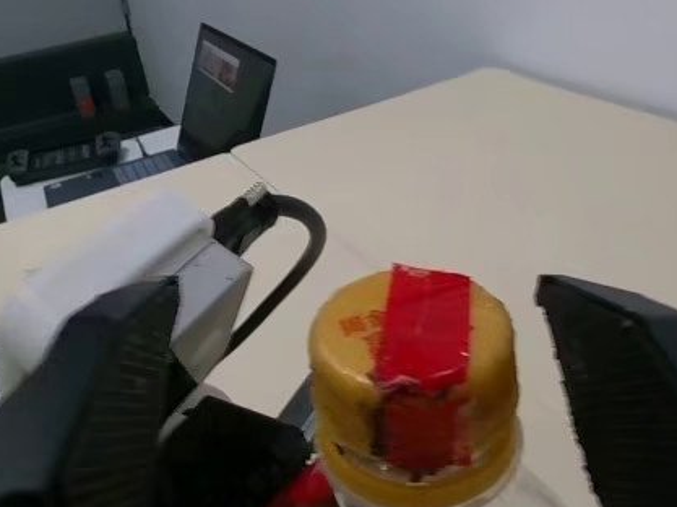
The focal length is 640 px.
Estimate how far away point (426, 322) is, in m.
0.08
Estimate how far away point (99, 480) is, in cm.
6.8
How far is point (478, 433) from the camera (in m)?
0.08
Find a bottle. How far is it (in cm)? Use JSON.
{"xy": [411, 346], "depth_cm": 7.9}
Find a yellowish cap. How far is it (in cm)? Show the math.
Location: (351, 403)
Edges: (313, 398), (517, 383)
Size in the image = √((517 − 313)² + (398 − 383)²) = 205 px
Real size ≈ 2.6 cm
Distance = focal length × real size ÷ size in the image = 640 × 2.6 ÷ 205 = 8.1 cm
